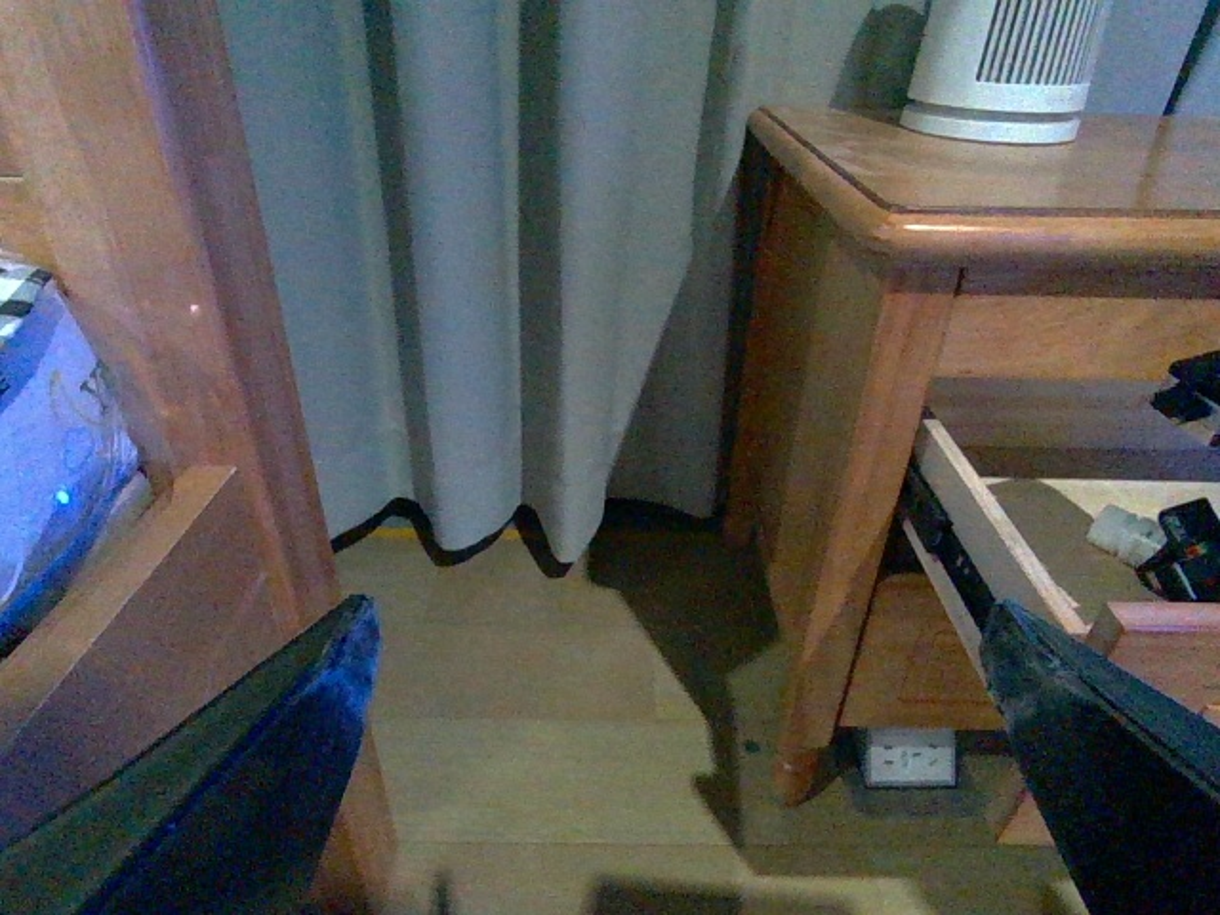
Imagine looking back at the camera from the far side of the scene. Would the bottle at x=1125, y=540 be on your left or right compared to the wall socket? left
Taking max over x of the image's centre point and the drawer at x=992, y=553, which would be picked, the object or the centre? the object
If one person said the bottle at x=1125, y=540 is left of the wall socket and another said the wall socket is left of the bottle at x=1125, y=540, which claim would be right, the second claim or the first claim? the second claim
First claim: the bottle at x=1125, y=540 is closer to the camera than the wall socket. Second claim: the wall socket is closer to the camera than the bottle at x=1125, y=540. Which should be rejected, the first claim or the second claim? the second claim
